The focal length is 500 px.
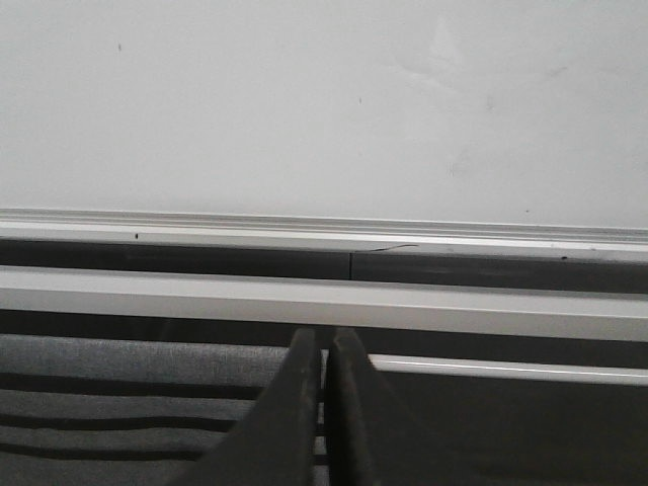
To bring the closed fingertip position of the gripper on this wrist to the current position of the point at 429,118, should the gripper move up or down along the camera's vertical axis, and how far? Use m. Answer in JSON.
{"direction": "up", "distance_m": 0.079}

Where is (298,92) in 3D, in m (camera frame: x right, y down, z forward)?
(-0.012, -0.058, 0.223)

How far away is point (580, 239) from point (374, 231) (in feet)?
0.34

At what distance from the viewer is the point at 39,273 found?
0.998 feet

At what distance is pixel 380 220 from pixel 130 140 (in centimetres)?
13.0

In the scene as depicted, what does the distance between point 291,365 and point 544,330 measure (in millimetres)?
239

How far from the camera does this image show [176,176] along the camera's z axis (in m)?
0.25

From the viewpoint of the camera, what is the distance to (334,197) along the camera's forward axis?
0.25m

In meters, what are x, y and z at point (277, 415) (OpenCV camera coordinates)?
(-0.007, 0.029, 0.077)

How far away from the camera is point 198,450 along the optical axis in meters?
0.38

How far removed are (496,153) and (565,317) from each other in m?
0.11

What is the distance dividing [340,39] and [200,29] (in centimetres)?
5.9

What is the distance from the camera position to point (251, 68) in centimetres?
21.9

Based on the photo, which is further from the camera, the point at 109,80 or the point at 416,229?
the point at 416,229

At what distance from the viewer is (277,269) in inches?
11.49

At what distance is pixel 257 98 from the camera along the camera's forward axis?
0.743ft

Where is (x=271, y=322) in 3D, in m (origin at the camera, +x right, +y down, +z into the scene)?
(-0.033, 0.063, 0.315)

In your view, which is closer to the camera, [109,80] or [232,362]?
[109,80]

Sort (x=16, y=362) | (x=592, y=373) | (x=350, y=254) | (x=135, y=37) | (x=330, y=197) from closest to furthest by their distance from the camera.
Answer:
(x=135, y=37), (x=330, y=197), (x=350, y=254), (x=592, y=373), (x=16, y=362)

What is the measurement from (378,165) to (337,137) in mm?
24

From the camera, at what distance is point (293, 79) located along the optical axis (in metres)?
0.22

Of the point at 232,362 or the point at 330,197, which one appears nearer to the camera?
the point at 330,197

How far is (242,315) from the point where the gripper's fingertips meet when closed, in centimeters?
19.0

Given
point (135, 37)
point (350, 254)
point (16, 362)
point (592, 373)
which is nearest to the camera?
point (135, 37)

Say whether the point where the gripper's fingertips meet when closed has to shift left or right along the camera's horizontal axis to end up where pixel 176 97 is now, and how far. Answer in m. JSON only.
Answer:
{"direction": "left", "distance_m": 0.068}

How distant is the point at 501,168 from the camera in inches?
9.19

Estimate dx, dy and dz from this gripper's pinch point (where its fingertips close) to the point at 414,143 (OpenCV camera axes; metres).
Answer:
(0.042, -0.070, 0.113)
